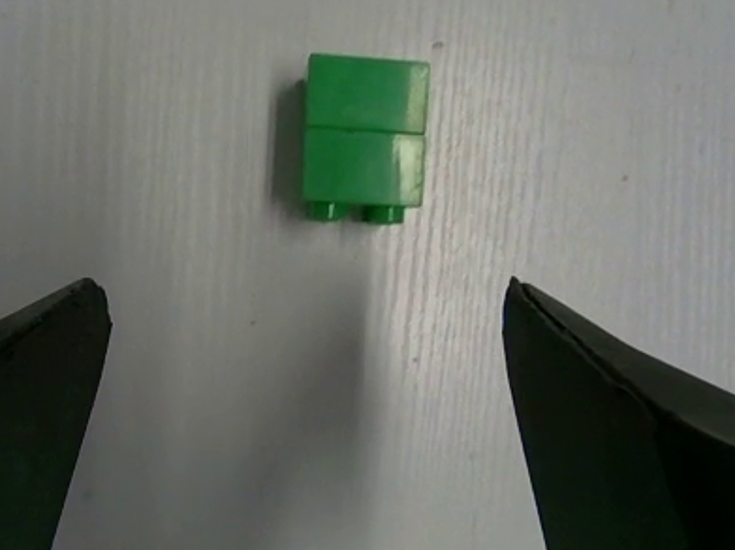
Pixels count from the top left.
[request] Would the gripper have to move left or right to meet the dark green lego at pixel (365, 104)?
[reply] right
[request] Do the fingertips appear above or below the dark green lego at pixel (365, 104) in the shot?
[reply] below
